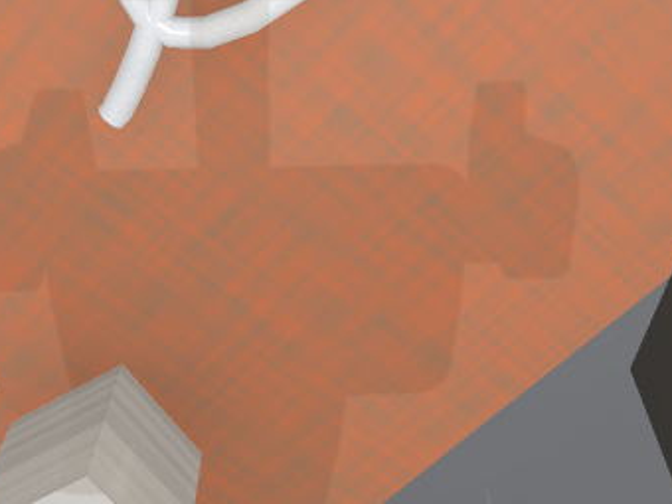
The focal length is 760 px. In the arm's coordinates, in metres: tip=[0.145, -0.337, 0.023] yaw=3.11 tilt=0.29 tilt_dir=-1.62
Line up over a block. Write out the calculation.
Block: at (95, 451)
Where the gripper would land: (305, 86)
Error right in the image ≈ -0.050 m
Error up in the image ≈ -0.076 m
Image right, in the arm's axes = (cos(yaw), sin(yaw)) = (cos(3.11), sin(3.11)) = (-1.000, 0.032)
Image up, in the arm's axes = (-sin(yaw), cos(yaw)) = (-0.032, -1.000)
Move = error right × image right + error up × image up = -0.050 × (-1.000, 0.032) + (-0.076) × (-0.032, -1.000) = (0.052, 0.074) m
Goal = tip + move = (0.145, -0.337) + (0.052, 0.074) = (0.197, -0.263) m
Distance to move = √(0.052² + 0.074²) = 0.090 m
Lined up before moving (within 0.02 m)? 0.090 ≥ 0.02, so no
